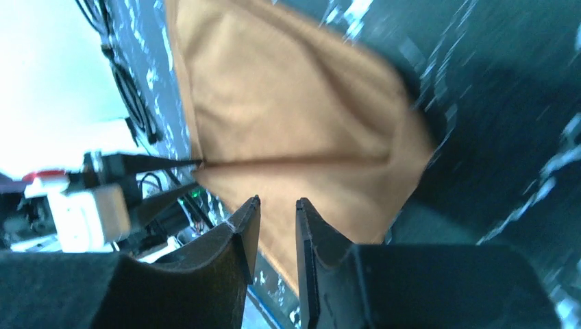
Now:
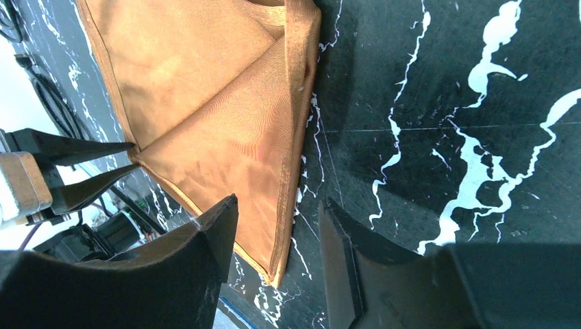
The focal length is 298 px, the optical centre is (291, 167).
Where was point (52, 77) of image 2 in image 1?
[130, 71]
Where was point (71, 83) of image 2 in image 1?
[147, 83]
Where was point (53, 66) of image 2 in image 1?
[134, 64]
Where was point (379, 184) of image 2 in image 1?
hidden
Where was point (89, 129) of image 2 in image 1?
[157, 123]
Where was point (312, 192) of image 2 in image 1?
hidden
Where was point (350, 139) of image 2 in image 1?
hidden
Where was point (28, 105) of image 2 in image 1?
[105, 88]
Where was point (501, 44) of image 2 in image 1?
out of view
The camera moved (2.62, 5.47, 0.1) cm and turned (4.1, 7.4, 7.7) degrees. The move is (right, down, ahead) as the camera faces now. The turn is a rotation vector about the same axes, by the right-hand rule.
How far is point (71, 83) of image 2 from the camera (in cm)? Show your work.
Same point in image 1: (147, 83)
Lens distortion: small
Without the rotation = (147, 83) rotated by (-4.1, -7.4, -7.7) degrees = (89, 124)
Parallax in y = 124 - 83 = 41 px
Pixels from centre = 124 - 167 = -43 px
Depth = (focal length × move down - pixels from centre × move ahead) / parallax = (298 × 5.47 - (-43) × 0.1) / 41 = (1630.06 - (-4.3)) / 41 = 1634.36 / 41 = 39.9 cm
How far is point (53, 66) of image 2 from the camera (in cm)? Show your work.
Same point in image 1: (134, 64)
Lens distortion: small
Without the rotation = (134, 64) rotated by (-4.1, -7.4, -7.7) degrees = (73, 106)
Parallax in y = 106 - 66 = 40 px
Pixels from centre = 106 - 167 = -61 px
Depth = (focal length × move down - pixels from centre × move ahead) / parallax = (298 × 5.47 - (-61) × 0.1) / 40 = (1630.06 - (-6.1)) / 40 = 1636.16 / 40 = 40.9 cm
